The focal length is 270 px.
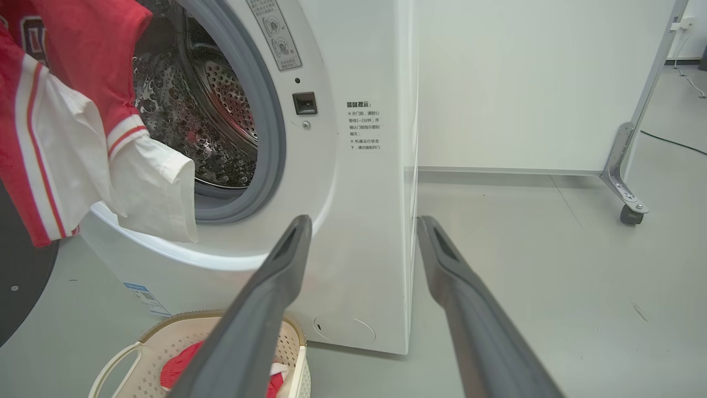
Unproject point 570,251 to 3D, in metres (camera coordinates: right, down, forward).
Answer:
(0.540, 0.132, 0.662)

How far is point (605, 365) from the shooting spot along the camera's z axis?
44.4 cm

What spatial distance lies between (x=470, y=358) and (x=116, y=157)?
30.5cm

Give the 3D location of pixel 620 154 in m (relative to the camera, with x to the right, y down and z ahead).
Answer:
(0.771, -0.126, 0.758)

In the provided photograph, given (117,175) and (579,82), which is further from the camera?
(579,82)

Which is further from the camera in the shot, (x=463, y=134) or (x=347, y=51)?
(x=463, y=134)

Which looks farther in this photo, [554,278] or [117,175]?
[554,278]

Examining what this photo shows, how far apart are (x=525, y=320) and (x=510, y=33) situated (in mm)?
664

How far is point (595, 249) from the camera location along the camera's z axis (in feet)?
2.150

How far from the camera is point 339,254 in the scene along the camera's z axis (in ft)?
1.148

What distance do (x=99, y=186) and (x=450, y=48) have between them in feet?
2.560

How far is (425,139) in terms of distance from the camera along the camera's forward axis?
2.885 ft

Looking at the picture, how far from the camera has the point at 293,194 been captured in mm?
333

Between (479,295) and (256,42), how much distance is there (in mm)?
264

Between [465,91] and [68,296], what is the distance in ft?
4.154

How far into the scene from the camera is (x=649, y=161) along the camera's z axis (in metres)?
0.941

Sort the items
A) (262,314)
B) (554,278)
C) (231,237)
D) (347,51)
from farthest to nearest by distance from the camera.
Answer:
(554,278), (231,237), (347,51), (262,314)

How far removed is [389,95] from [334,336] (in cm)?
42.7

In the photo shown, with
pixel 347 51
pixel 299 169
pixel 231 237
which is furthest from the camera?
pixel 231 237

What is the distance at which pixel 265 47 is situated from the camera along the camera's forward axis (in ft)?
0.789

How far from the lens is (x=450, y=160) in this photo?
35.81 inches

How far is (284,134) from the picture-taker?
0.946ft

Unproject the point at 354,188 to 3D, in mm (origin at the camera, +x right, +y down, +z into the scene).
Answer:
(2, -9, 286)
